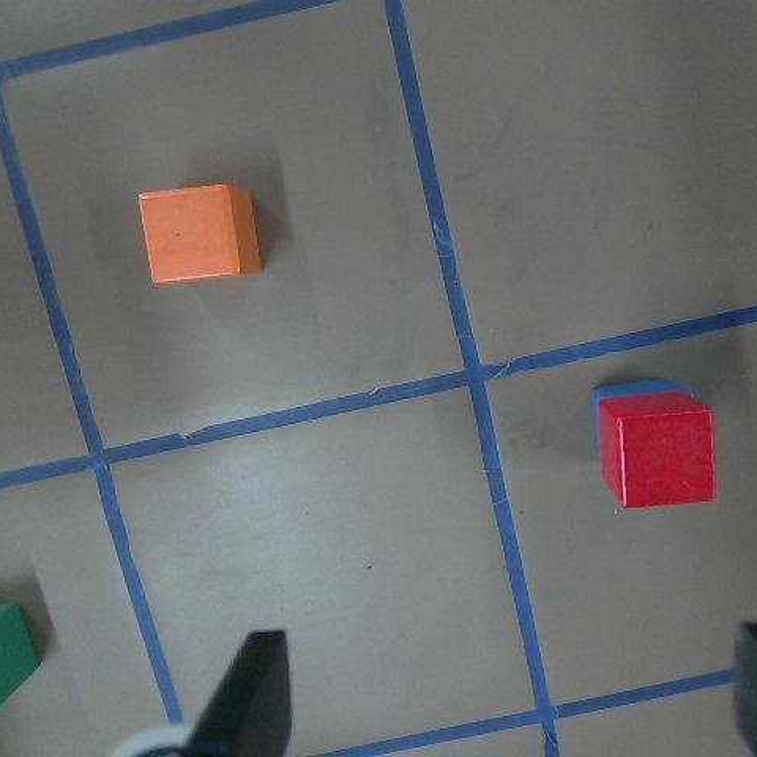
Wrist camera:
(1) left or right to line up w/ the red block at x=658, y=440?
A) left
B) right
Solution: B
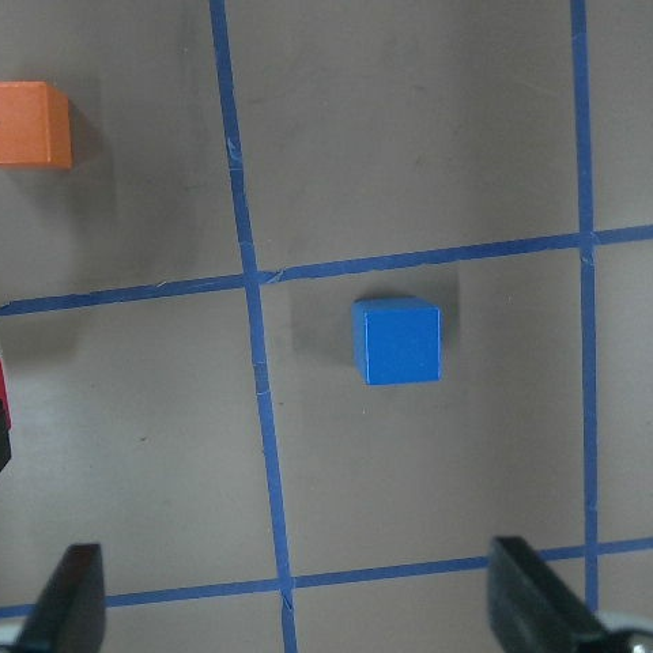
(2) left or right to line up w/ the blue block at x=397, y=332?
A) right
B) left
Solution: A
